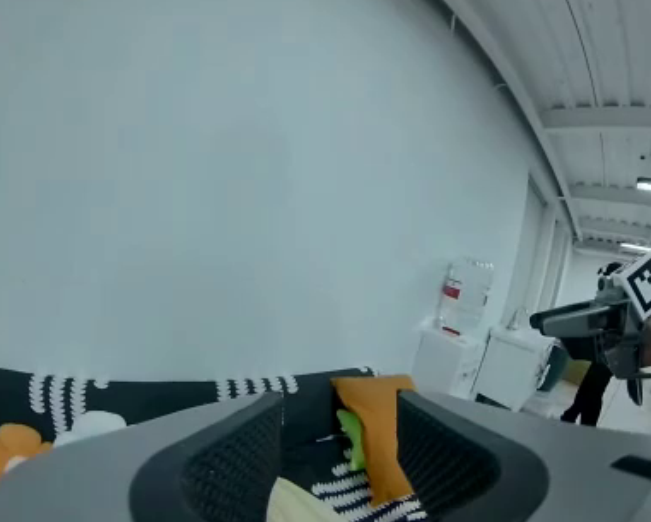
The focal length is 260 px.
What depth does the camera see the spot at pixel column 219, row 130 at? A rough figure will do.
Approximately 734 mm.

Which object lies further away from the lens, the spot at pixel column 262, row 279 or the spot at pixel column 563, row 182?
The spot at pixel column 563, row 182.

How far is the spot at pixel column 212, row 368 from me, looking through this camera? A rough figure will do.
Approximately 830 mm.

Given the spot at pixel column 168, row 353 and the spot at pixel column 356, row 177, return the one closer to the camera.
The spot at pixel column 168, row 353.

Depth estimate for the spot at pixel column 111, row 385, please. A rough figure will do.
Approximately 629 mm.

